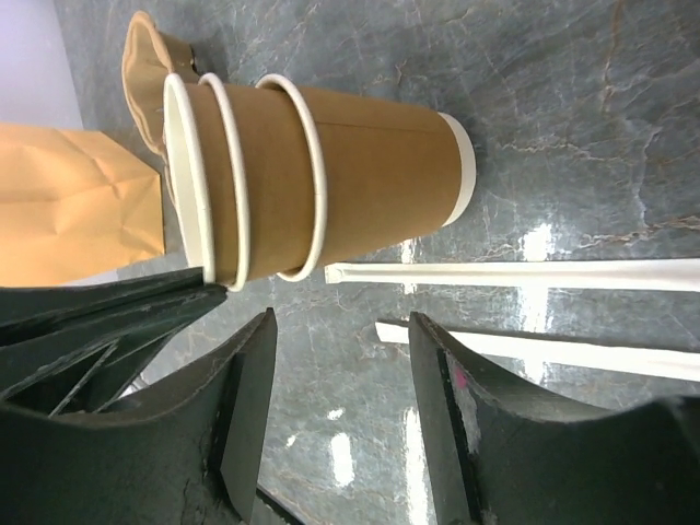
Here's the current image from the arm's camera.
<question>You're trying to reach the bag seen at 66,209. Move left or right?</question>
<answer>Left for the bag seen at 66,209.</answer>
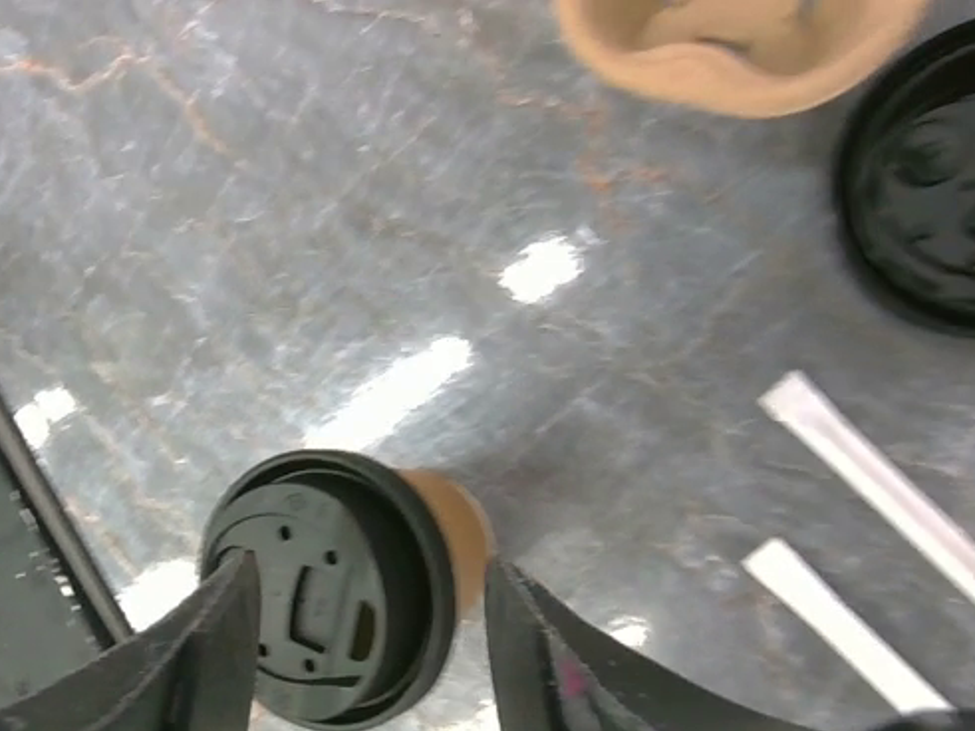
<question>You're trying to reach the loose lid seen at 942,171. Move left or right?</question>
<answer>Right for the loose lid seen at 942,171.</answer>
